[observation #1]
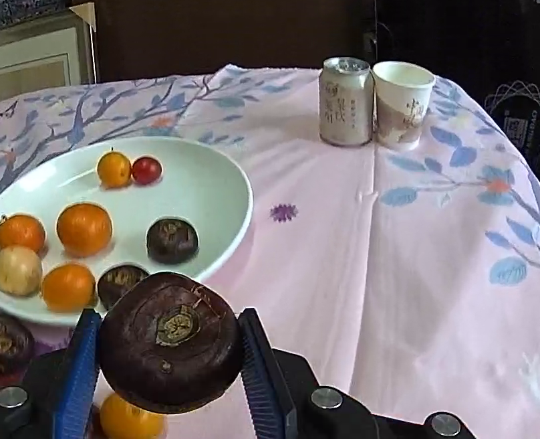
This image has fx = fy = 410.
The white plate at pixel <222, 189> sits 37.8 cm from the camera.
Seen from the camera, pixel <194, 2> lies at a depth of 110.2 cm.
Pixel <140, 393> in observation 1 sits 9.8 cm from the camera.
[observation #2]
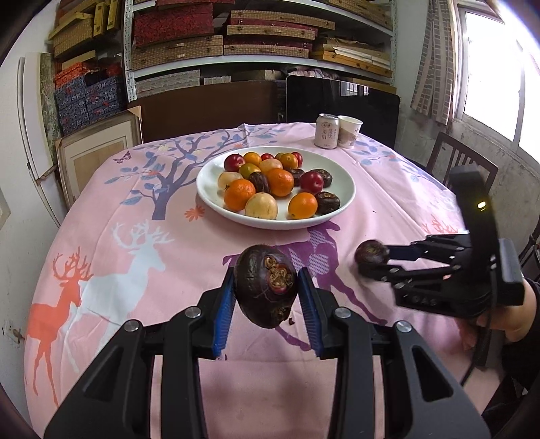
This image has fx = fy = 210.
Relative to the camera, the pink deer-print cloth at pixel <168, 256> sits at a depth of 23.4 cm.
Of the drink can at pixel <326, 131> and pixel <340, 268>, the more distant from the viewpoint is the drink can at pixel <326, 131>.
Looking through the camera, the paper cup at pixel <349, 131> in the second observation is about 50.3 cm away.
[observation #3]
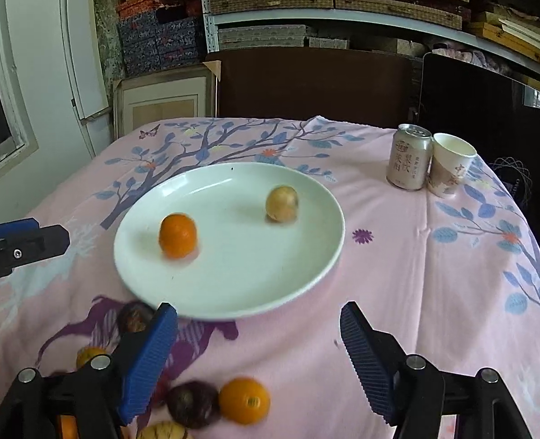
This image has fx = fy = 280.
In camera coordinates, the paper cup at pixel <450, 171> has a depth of 34.1 cm.
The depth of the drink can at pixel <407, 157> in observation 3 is 36.6 cm.
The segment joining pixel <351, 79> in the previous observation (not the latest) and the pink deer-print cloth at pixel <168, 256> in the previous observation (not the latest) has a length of 154.3 cm.
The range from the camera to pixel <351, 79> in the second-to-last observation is 112.2 cm.
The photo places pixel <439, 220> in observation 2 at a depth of 30.1 cm.
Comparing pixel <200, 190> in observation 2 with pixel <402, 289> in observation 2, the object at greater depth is pixel <200, 190> in observation 2.
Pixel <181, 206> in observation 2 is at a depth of 31.3 cm.
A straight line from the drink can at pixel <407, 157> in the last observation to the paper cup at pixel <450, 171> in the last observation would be 7.0 cm long.
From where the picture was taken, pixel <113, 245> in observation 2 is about 23.4 cm away.
